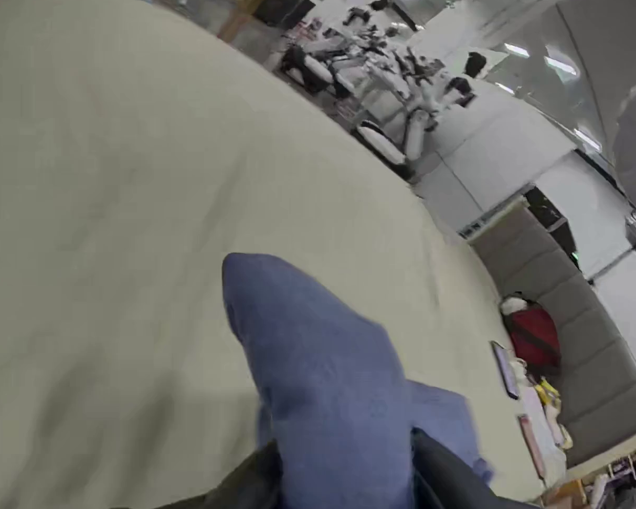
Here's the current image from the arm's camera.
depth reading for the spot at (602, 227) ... 443.7 cm
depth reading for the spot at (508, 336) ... 84.4 cm
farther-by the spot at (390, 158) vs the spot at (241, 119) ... 199.0 cm
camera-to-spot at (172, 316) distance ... 19.9 cm
